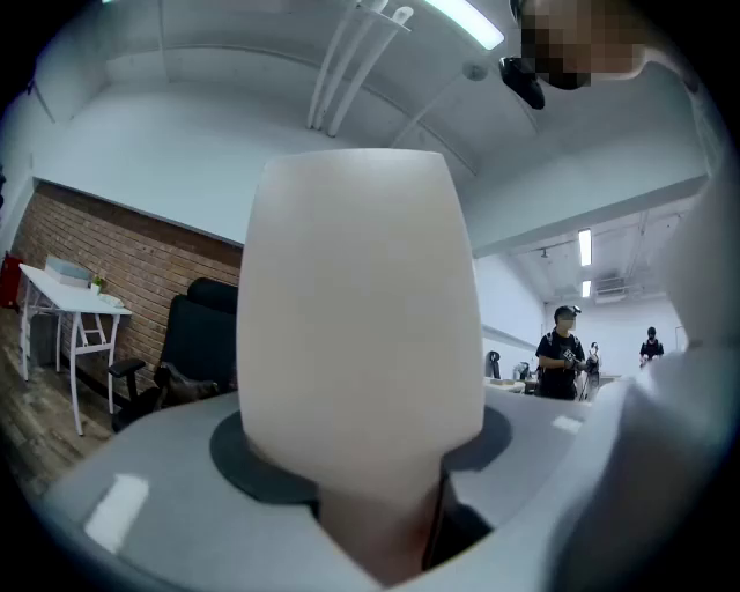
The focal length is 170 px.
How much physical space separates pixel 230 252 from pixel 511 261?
4249 mm

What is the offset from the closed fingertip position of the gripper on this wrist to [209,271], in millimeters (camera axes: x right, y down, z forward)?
(-1057, -204, 812)

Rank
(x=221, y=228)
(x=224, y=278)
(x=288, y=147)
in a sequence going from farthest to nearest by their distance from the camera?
(x=288, y=147) → (x=224, y=278) → (x=221, y=228)

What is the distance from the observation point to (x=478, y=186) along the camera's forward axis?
1828 mm

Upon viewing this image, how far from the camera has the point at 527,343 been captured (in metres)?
3.001

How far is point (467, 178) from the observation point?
1.914m

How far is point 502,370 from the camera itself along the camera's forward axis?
2.461m

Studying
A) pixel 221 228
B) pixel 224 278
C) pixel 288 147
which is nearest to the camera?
pixel 221 228

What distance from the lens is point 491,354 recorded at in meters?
2.239

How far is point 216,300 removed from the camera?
0.837 meters

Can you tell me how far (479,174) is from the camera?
1.810 m

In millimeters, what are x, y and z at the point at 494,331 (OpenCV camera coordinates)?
(1881, 559, 2229)

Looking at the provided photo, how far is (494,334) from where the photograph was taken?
2.353 meters

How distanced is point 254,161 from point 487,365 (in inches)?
141.81

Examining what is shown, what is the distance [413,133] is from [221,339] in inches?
101.57

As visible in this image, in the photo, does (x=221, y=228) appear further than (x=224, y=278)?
No

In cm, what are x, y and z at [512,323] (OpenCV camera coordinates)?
(255.9, 52.1, 253.3)

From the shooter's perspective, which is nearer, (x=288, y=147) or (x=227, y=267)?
(x=227, y=267)

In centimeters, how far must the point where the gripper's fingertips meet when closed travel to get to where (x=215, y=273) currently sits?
132.6

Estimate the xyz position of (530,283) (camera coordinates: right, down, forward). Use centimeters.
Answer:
(403.1, -24.5, 339.9)

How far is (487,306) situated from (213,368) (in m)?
2.856

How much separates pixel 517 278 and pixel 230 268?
4.428 metres

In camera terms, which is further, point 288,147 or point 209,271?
point 288,147

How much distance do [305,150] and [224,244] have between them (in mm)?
1012

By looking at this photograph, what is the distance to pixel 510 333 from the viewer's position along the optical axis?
2.444 meters
